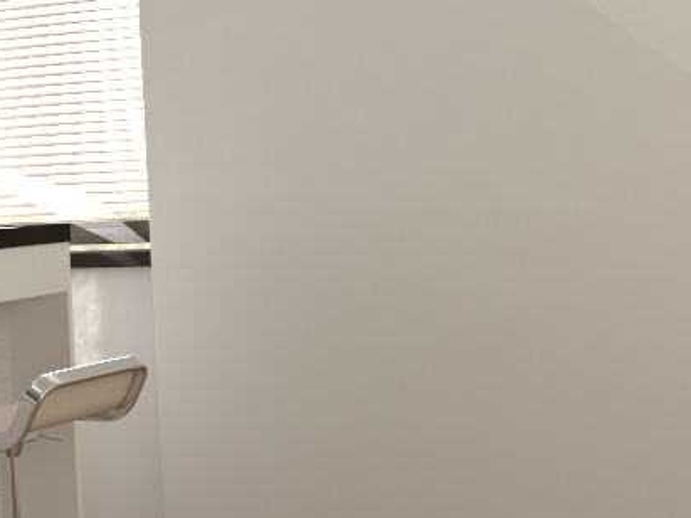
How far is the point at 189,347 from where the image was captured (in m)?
4.71

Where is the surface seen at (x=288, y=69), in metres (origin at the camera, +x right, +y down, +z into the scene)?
(-0.17, -0.58, 4.53)

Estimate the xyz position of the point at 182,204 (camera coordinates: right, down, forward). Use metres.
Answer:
(-0.52, -0.17, 4.68)

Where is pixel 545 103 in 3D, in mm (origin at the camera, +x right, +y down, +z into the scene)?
(560, -440, 4265)

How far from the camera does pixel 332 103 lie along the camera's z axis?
177 inches

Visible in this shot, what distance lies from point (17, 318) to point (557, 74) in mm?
1696

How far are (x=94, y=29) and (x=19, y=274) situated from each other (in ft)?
4.53

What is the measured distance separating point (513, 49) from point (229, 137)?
92cm

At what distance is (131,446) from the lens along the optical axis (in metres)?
4.93

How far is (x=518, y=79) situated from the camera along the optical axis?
4.29 metres

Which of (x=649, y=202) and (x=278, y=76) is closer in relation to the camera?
(x=649, y=202)

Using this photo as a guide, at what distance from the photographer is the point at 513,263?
14.2 feet

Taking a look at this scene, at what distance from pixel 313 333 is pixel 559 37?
1.14 meters

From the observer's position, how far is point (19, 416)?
116 inches

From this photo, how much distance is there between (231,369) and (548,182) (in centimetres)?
115

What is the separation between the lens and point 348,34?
4.45 meters

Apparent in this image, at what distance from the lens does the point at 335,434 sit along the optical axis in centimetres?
455

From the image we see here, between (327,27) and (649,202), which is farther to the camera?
(327,27)

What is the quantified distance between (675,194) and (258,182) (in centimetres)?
124

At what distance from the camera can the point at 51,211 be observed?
17.1ft
